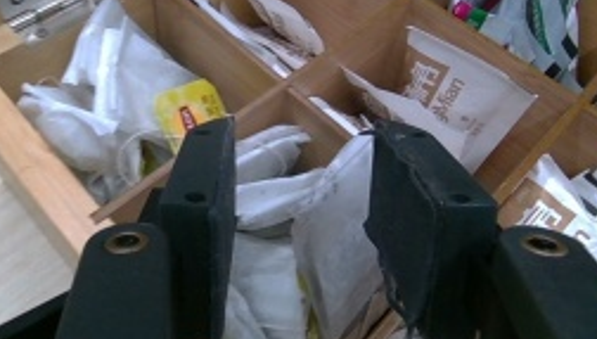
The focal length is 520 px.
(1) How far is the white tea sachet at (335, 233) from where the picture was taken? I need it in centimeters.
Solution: About 12.8 cm.
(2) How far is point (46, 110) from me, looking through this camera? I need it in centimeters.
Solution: About 14.7 cm.
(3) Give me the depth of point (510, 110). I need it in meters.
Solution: About 0.184 m.
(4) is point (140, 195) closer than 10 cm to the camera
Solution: No.
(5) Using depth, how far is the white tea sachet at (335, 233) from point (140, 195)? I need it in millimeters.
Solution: About 52 mm.
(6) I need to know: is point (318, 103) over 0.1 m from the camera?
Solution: Yes.
